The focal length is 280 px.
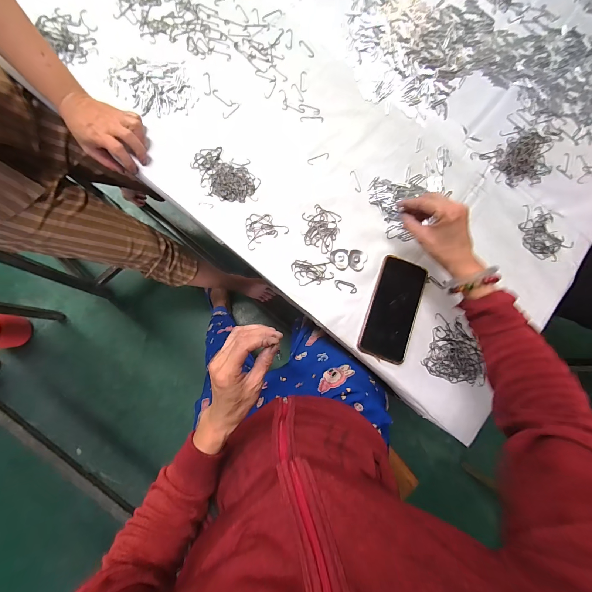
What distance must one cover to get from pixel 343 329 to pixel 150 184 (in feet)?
1.327

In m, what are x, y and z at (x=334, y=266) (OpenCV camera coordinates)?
(0.065, -0.049, 0.462)

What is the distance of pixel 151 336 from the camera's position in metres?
1.142

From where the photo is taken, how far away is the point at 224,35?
0.512m

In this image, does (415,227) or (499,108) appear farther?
(499,108)

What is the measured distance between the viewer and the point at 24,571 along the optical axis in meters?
1.027

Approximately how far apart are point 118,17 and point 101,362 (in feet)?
3.517

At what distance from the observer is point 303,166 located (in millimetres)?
489

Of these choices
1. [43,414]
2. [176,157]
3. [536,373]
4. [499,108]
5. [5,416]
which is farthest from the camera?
[43,414]

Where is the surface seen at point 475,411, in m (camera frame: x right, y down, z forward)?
(0.289, 0.186, 0.446)

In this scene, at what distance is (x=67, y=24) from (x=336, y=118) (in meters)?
0.503

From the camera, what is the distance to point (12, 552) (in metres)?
1.010

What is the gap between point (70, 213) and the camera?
22.29 inches

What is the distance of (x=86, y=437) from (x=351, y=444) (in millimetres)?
1146

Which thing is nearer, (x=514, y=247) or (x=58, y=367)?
(x=514, y=247)

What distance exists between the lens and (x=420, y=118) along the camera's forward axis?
52.3 centimetres

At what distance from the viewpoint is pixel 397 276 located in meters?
0.461

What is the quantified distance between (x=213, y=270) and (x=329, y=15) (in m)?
0.727

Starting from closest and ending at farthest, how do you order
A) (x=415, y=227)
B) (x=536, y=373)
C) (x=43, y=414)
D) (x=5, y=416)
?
(x=536, y=373)
(x=415, y=227)
(x=5, y=416)
(x=43, y=414)

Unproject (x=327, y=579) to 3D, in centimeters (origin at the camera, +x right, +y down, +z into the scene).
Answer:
(2.3, 20.6, 20.0)

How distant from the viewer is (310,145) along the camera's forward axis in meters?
0.494

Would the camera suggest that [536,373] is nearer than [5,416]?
Yes

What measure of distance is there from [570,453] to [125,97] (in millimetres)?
761
